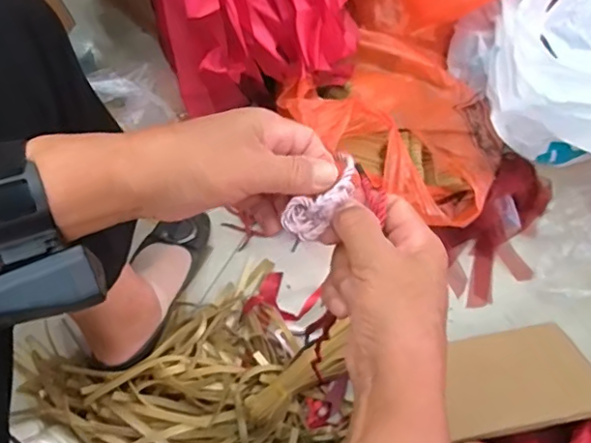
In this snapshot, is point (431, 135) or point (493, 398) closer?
point (493, 398)

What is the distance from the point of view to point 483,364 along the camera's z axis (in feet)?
2.090

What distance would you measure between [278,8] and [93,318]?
1.425ft

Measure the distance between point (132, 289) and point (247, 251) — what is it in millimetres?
212

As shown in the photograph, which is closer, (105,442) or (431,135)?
(105,442)

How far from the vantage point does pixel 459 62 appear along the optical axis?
825mm

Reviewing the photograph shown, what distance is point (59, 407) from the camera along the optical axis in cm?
66.9

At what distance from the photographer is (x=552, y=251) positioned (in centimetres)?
75.9

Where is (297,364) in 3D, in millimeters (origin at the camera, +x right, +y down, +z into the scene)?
(3, 183, 697)

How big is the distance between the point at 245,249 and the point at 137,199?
0.486m

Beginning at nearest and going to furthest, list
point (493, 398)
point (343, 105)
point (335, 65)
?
point (493, 398) < point (343, 105) < point (335, 65)

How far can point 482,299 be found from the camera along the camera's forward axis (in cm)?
79.4

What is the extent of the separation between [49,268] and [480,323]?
24.57 inches

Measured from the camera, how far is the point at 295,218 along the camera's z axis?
350mm

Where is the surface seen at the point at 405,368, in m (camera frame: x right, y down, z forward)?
(0.058, 0.077, 0.286)

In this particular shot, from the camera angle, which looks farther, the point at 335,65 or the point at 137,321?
the point at 335,65

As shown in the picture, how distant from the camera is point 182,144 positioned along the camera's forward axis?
0.317m

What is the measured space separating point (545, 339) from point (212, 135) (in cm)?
52.9

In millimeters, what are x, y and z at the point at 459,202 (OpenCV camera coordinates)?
(228, -26, 747)

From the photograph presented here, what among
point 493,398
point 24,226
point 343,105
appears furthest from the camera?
point 343,105

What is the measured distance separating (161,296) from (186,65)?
0.294 metres

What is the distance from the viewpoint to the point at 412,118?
0.743m

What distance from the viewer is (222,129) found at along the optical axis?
12.89 inches
